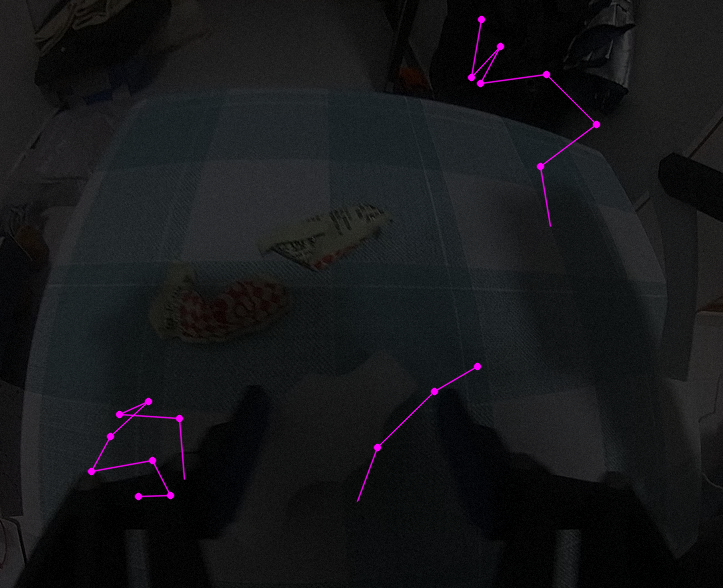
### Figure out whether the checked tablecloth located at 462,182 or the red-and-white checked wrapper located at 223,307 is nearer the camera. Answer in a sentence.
From the camera's viewpoint, the closer of the red-and-white checked wrapper located at 223,307 and the checked tablecloth located at 462,182 is the red-and-white checked wrapper.

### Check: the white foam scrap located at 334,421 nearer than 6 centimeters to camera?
Nope

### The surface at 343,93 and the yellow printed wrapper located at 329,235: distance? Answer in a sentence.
The actual distance between the surface at 343,93 and the yellow printed wrapper located at 329,235 is close to 13.9 centimeters.

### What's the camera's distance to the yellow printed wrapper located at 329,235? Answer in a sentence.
The yellow printed wrapper located at 329,235 is at a depth of 15.5 centimeters.

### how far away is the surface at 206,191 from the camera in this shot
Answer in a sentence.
The image puts the surface at 206,191 at a depth of 16.7 centimeters.

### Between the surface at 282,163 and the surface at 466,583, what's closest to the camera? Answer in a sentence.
Looking at the surface at 282,163 and the surface at 466,583, the camera sits closer to the surface at 466,583.

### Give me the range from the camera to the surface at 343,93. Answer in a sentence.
In camera coordinates, the surface at 343,93 has a depth of 22.3 centimeters.

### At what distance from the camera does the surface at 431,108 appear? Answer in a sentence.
The z-distance from the camera to the surface at 431,108 is 23.2 centimeters.

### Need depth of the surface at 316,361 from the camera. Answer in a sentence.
The surface at 316,361 lies at roughly 13.9 centimeters from the camera.

